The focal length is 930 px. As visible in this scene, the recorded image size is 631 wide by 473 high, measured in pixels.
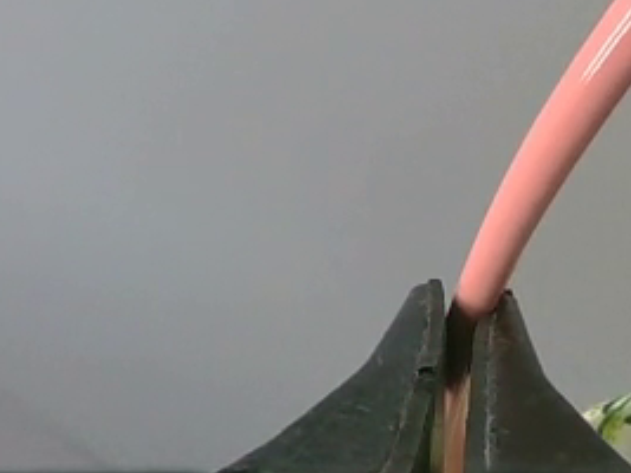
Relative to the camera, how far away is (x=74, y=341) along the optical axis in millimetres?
754

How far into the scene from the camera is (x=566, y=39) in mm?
394

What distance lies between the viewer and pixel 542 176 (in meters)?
0.11

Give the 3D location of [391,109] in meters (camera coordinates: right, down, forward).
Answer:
(0.038, -0.063, 0.465)

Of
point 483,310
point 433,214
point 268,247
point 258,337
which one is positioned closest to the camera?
point 483,310

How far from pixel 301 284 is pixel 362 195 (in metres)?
0.10

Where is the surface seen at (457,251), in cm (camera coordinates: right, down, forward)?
(8.0, 0.9, 52.0)

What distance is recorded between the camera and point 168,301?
666mm

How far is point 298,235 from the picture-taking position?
1.855ft

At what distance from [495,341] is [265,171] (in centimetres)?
42.3

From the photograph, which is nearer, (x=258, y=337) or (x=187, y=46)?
(x=187, y=46)

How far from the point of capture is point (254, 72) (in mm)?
483

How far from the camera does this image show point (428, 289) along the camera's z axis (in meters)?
0.14

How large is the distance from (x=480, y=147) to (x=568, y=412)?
0.38 metres

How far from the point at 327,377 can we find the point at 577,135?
57.0 centimetres

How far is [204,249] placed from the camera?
0.61 meters

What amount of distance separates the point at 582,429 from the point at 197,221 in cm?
51.3

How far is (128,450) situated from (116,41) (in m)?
0.46

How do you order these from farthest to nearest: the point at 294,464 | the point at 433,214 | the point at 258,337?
the point at 258,337, the point at 433,214, the point at 294,464

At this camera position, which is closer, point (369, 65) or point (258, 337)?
point (369, 65)

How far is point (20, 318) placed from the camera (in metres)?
0.75

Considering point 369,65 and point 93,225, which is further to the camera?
point 93,225

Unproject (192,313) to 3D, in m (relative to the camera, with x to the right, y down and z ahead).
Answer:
(-0.081, 0.052, 0.669)
